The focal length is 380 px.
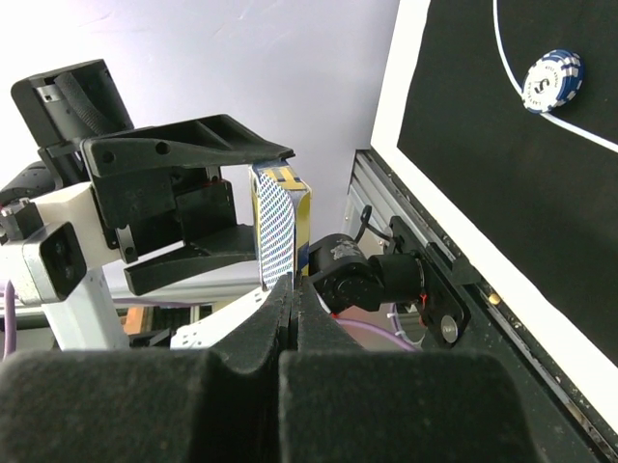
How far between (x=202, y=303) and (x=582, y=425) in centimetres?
64.5

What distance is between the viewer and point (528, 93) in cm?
29.1

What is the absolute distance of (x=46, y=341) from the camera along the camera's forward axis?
8.559ft

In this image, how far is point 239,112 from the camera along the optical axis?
0.613m

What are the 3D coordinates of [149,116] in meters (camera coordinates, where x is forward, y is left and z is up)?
(0.586, 0.252, 0.182)

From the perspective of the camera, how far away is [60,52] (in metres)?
0.511

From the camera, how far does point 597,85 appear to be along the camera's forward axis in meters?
0.257

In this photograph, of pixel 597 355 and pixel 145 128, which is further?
pixel 597 355

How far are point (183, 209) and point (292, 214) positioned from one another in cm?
14.1

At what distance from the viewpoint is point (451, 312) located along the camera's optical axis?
423 millimetres

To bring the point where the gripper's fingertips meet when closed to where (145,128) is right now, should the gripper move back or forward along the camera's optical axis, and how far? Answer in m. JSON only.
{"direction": "forward", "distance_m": 0.094}

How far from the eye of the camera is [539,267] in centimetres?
31.0

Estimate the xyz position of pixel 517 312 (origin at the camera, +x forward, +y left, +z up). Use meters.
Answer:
(0.335, -0.183, -0.070)

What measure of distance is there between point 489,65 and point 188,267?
32.8 centimetres

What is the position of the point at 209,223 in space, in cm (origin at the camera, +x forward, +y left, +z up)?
(29.8, 8.0, 0.8)

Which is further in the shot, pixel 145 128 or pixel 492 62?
pixel 492 62

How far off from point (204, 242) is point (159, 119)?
0.390 metres

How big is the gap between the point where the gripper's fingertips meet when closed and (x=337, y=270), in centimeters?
27.6

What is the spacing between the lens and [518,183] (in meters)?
0.330

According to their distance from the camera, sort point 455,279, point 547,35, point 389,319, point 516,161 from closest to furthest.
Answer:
1. point 547,35
2. point 516,161
3. point 455,279
4. point 389,319

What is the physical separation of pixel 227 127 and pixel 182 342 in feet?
0.927

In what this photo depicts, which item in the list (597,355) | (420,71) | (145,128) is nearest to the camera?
(145,128)

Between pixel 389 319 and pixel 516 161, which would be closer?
pixel 516 161

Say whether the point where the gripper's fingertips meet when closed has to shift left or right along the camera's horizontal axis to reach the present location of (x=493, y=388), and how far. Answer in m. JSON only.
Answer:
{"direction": "right", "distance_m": 0.021}

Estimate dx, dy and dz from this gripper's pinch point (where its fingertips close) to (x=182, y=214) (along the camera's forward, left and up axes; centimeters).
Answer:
(13.2, 9.0, 3.4)

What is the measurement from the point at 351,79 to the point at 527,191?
388 mm

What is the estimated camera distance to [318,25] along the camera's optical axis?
22.03 inches
